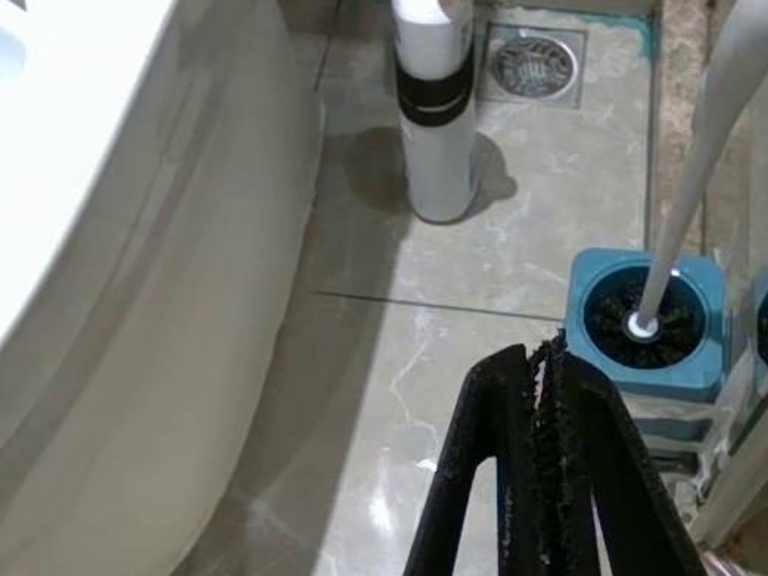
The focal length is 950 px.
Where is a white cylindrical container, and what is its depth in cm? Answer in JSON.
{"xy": [432, 2], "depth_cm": 65.5}
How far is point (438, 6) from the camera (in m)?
0.657
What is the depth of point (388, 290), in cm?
82.3
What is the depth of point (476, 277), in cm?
82.7
